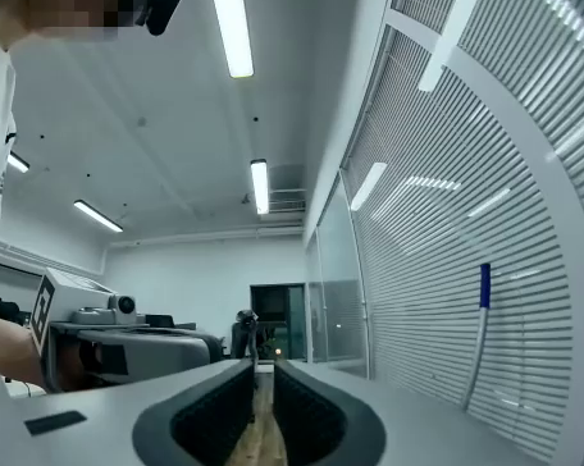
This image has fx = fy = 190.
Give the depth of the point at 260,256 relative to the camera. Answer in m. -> 4.28 m
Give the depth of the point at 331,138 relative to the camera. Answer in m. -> 1.94 m
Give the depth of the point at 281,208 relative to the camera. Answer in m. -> 4.04 m
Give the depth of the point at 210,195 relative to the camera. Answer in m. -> 3.83 m
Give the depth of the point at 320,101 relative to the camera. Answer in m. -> 2.12 m
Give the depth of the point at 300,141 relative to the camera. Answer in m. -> 3.14 m
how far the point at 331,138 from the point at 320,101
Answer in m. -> 0.60 m
